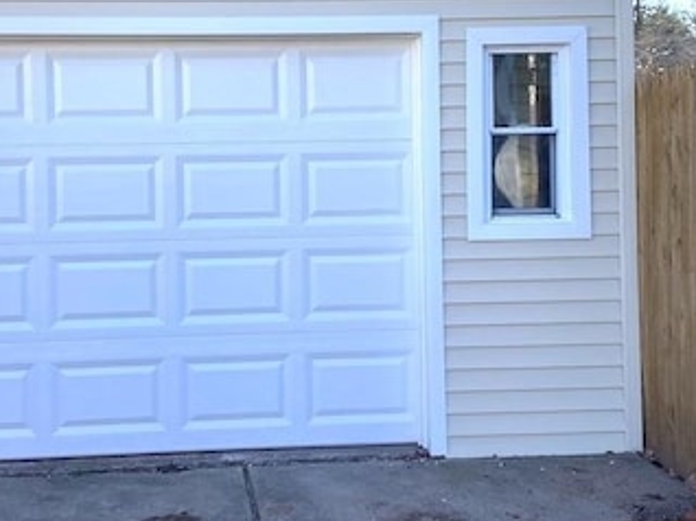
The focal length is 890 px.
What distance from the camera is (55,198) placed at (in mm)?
4809

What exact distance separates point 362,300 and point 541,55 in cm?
175

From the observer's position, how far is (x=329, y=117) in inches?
200

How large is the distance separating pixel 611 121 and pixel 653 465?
6.27ft

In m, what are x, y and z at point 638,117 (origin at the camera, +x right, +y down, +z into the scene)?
(1.64, -0.83, 5.26)

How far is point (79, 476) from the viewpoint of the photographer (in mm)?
4726

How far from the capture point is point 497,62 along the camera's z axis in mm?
5179

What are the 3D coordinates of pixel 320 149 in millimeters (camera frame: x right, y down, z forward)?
(-163, -639, 5095)

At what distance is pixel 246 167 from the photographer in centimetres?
502

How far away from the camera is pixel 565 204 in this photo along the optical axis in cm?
527

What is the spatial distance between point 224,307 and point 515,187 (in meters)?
1.82

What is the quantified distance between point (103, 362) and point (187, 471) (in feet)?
2.50

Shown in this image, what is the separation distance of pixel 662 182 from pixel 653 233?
0.30 metres

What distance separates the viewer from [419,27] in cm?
500

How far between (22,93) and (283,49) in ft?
4.87

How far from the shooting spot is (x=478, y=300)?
520 cm

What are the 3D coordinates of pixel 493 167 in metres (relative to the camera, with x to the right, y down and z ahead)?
(0.82, -0.54, 5.22)

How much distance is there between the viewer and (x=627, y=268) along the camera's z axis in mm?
5339
